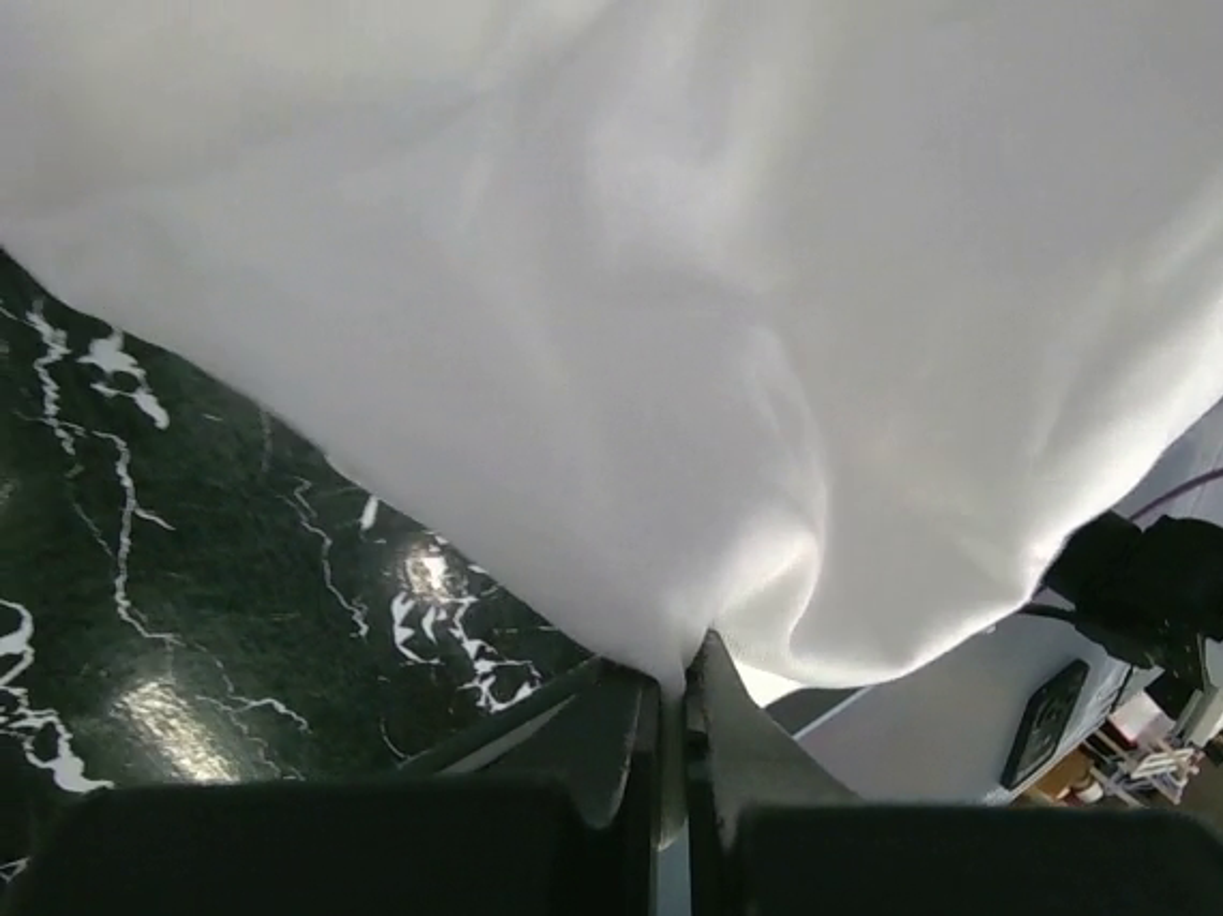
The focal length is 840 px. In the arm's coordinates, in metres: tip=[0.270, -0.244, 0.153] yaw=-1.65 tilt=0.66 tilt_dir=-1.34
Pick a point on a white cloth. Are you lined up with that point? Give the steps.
White cloth: pixel (760, 320)
Going straight down, the gripper lands at: (385, 333)
Offset right in the picture ≈ 0.041 m
Offset up in the picture ≈ 0.036 m
Picture right, in the arm's axes = (cos(yaw), sin(yaw)) = (cos(-1.65), sin(-1.65)) = (-0.079, -0.997)
Picture up, in the arm's axes = (-sin(yaw), cos(yaw)) = (0.997, -0.079)
Move = offset right × picture right + offset up × picture up = 0.041 × (-0.079, -0.997) + 0.036 × (0.997, -0.079) = (0.033, -0.044) m
Goal = tip + move = (0.270, -0.244) + (0.033, -0.044) = (0.303, -0.288) m
Length of the move = √(0.033² + (-0.044)²) = 0.055 m
Lined up (within 0.02 m)? 0.055 ≥ 0.02, so no
